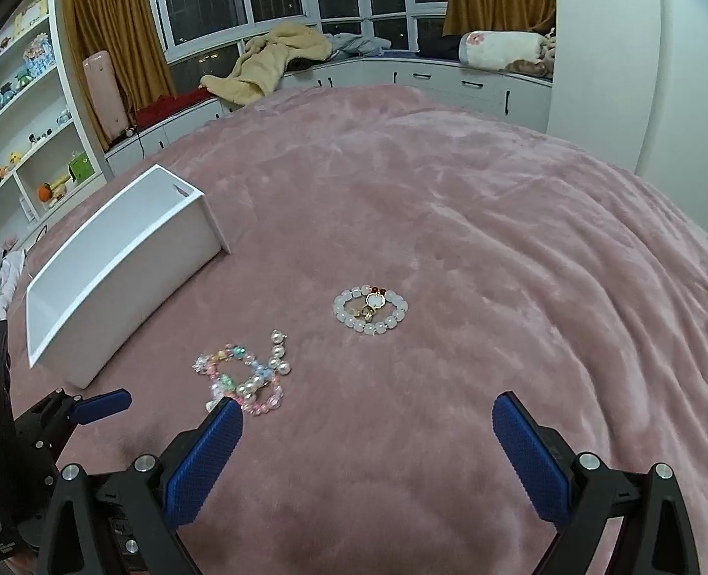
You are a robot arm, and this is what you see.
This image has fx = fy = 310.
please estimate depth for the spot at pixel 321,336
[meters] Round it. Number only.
0.28

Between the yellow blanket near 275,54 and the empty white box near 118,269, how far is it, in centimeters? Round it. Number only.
197

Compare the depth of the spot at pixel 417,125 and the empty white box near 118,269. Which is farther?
spot at pixel 417,125

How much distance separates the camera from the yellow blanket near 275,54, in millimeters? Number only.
1523

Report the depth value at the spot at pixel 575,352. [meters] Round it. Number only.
0.21

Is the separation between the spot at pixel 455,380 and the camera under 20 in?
Yes

